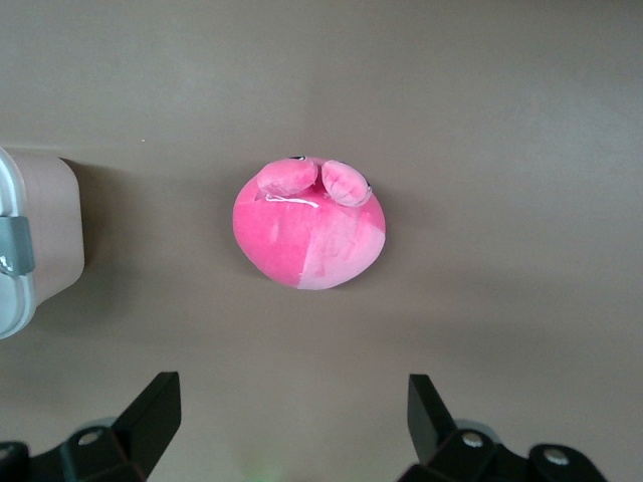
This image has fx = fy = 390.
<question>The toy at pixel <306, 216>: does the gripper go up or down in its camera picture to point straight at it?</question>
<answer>up</answer>
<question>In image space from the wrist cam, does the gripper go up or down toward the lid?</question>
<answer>up</answer>
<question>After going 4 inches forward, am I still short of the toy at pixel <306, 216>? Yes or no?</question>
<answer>yes</answer>
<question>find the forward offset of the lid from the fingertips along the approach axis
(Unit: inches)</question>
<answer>10.5 inches</answer>
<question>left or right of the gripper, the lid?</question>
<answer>left</answer>
